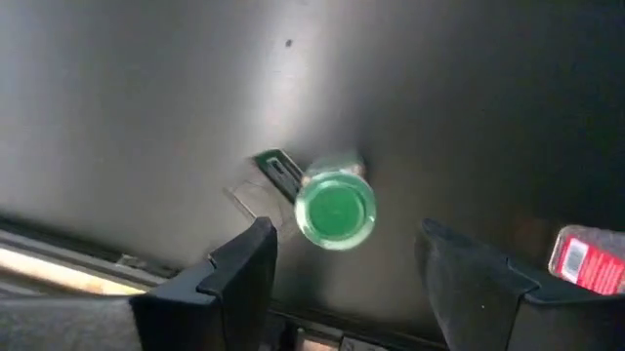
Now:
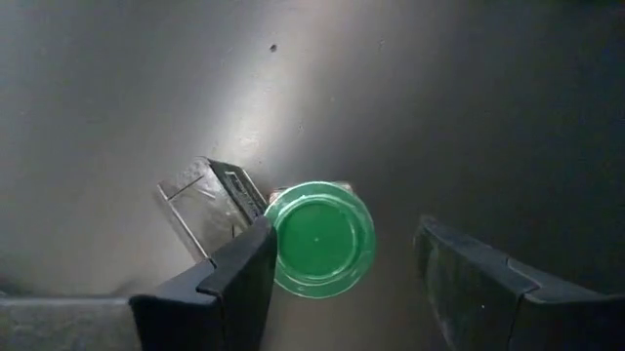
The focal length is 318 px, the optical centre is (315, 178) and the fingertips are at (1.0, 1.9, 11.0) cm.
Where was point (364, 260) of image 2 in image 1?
[370, 223]
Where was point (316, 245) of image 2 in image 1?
[336, 216]
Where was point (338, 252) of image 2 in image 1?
[354, 222]
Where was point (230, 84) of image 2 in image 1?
[259, 81]
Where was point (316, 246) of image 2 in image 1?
[336, 216]
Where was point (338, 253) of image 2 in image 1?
[354, 222]
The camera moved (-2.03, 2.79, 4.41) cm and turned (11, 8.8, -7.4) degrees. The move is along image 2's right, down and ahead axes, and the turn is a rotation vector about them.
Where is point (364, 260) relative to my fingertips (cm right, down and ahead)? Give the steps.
Same point in image 1: (370, 223)
Lens distortion: small
Corrected for the turn = (370, 223) rotated by (-11, -8.8, 7.4) degrees = (312, 291)
Parallax in x = 312 - 364 = -52 px
Pixels from centre = 312 - 315 = -3 px
Depth = (focal length × move right - pixels from centre × move ahead) / parallax = (318 × (-2.03) - (-3) × 4.41) / (-52) = (-645.54 - (-13.23)) / (-52) = -632.31 / (-52) = 12.2 cm
Right of the camera = (x - centre x) × depth / focal length = (364 - 315) × 12.2 / 318 = 1.9 cm
Down from the camera = (y - centre y) × depth / focal length = (260 - 178) × 12.2 / 318 = 3.1 cm
Offset = (right, down, depth) - fingertips = (1.9, 3.1, 12.2) - (1.0, 1.9, 11.0) = (0.9, 1.2, 1.2) cm
Between the fingers? maybe
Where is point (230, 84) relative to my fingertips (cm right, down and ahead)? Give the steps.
Same point in image 1: (259, 81)
Lens distortion: small
Corrected for the turn = (259, 81) rotated by (-11, -8.8, 7.4) degrees = (220, 133)
Parallax in y = 133 - 84 = 49 px
Pixels from centre = 133 - 178 = -45 px
Depth = (focal length × move down - pixels from centre × move ahead) / parallax = (318 × 2.79 - (-45) × 4.41) / 49 = (887.22 - (-198.45)) / 49 = 1085.67 / 49 = 22.2 cm
Right of the camera = (x - centre x) × depth / focal length = (230 - 315) × 22.2 / 318 = -5.9 cm
Down from the camera = (y - centre y) × depth / focal length = (84 - 178) × 22.2 / 318 = -6.6 cm
Offset = (right, down, depth) - fingertips = (-5.9, -6.6, 22.2) - (1.0, 1.9, 11.0) = (-6.9, -8.5, 11.2) cm
Between the fingers? no
